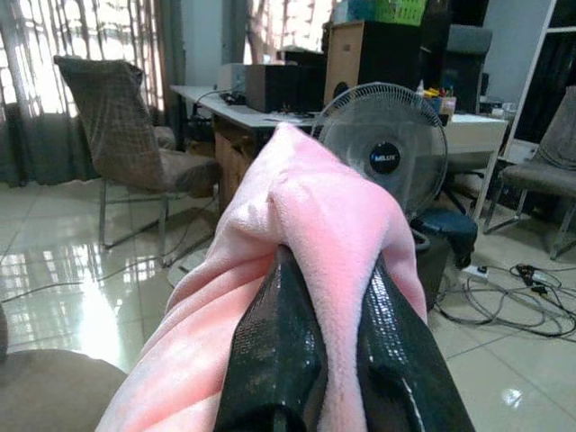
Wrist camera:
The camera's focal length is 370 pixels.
does the camera sit more than 80 centimetres from the point at column 128, row 151 -> yes
Taking depth into account, what's the distance between the point at column 128, row 151 and the point at column 360, row 308 (centimeters)? -> 120.2 centimetres
Which lies at the greater depth: the point at column 527, row 281 or the point at column 202, row 336? -> the point at column 527, row 281
depth from camera for the point at column 360, row 308
Measure in centimeters. -> 6.2 centimetres
What's the straight distance from the point at column 202, row 336 over to the point at column 317, row 188 (centimeters)? -> 4.7 centimetres
